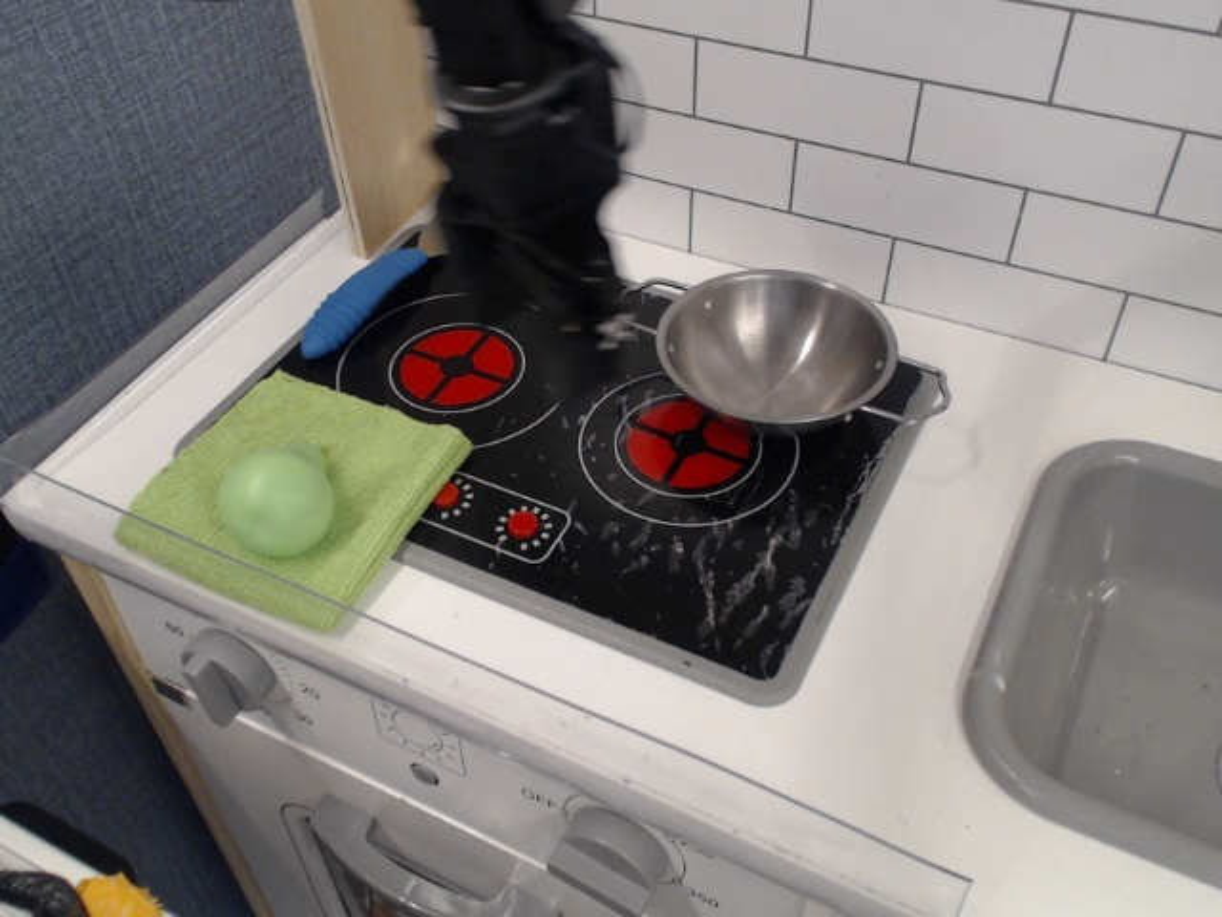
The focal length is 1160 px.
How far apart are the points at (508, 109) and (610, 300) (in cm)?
6.6
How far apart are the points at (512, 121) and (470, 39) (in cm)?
2.7
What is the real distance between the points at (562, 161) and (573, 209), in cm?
1.6
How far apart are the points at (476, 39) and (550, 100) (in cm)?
3.0
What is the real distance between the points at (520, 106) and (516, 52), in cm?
1.5
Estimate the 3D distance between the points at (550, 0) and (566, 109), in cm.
3.8
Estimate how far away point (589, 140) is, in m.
0.370
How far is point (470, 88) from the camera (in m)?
0.343
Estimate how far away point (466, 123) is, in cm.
36.0
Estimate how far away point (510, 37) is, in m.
0.330
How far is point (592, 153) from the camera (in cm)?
37.4
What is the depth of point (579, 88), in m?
0.356
